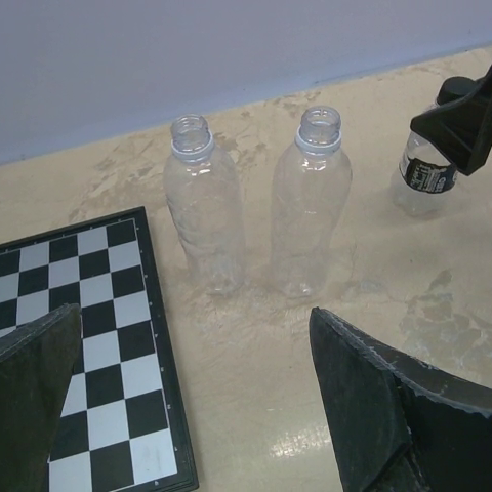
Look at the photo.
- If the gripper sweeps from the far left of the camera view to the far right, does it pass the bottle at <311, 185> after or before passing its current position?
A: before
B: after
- B: after
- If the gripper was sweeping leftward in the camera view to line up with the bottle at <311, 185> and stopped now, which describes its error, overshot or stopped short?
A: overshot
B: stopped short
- A: overshot
